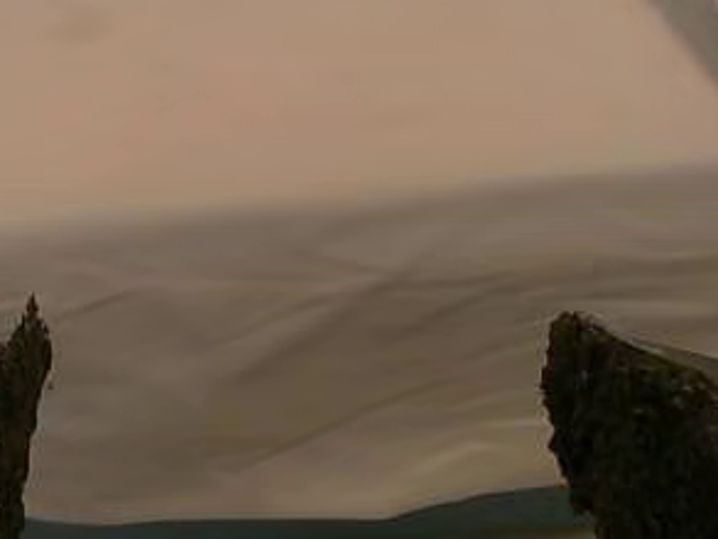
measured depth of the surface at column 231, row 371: 20 in
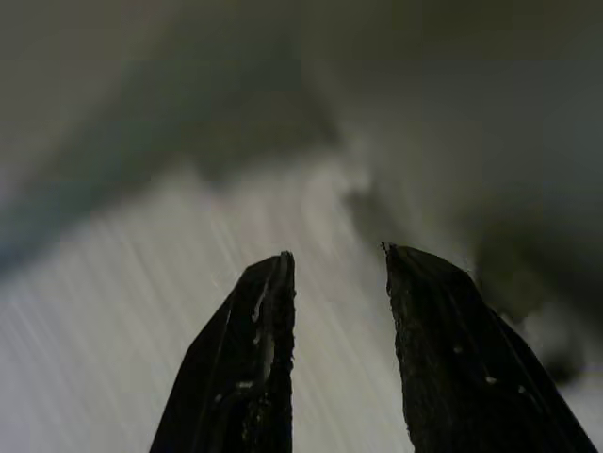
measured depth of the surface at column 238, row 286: 3 in
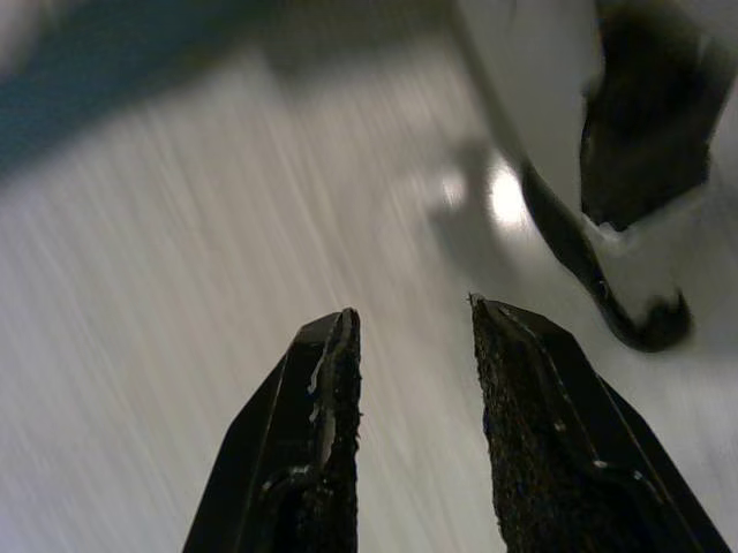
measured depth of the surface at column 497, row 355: 4 in
